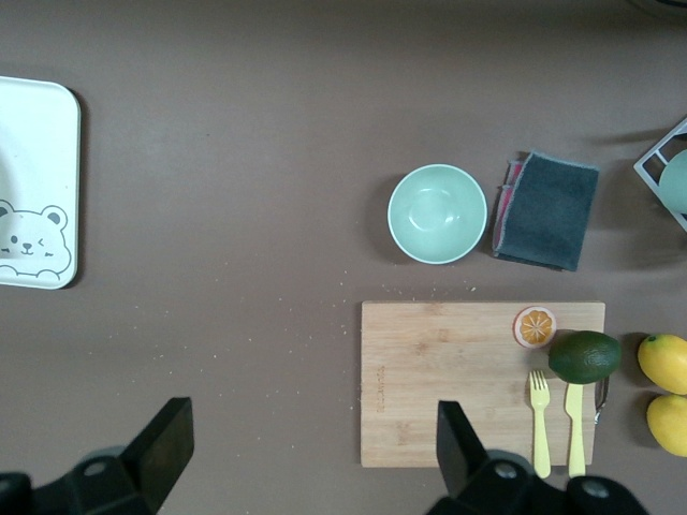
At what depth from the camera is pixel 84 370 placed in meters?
0.576

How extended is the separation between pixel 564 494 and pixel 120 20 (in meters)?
0.645

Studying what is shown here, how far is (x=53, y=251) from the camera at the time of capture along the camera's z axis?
551 millimetres

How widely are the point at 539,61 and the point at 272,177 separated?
1.227ft

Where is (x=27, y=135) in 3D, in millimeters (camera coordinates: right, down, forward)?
(-411, -160, 531)

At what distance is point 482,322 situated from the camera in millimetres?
555

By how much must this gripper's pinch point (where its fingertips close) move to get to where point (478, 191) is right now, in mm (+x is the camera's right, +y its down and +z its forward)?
(167, -140, 327)

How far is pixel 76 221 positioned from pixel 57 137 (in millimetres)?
109

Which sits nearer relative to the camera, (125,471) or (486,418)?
(125,471)

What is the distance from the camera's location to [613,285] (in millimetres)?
563

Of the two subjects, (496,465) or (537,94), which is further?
(537,94)

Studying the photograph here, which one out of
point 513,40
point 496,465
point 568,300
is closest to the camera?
point 496,465

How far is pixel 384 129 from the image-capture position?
0.537 meters

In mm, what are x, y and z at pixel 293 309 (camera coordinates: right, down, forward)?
(-72, 68, 566)

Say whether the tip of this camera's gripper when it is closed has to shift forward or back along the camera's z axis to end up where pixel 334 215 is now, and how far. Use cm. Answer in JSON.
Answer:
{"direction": "forward", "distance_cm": 38.7}

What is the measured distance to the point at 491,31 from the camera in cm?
52.2

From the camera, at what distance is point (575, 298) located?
56.5 centimetres

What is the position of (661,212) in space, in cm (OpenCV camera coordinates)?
(42.3, -6.2, 55.1)

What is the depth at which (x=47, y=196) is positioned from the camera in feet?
1.776

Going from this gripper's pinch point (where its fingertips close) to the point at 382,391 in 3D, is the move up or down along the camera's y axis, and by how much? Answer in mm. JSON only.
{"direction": "down", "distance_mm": 120}

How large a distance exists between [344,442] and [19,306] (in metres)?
0.487

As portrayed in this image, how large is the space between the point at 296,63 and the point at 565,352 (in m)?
0.497

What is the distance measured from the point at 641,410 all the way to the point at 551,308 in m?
0.212

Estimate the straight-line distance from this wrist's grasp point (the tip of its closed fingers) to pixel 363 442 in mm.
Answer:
459

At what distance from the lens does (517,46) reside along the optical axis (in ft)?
1.720

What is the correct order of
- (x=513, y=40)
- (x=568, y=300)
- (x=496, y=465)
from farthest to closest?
(x=568, y=300)
(x=513, y=40)
(x=496, y=465)

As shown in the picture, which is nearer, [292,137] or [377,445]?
[292,137]
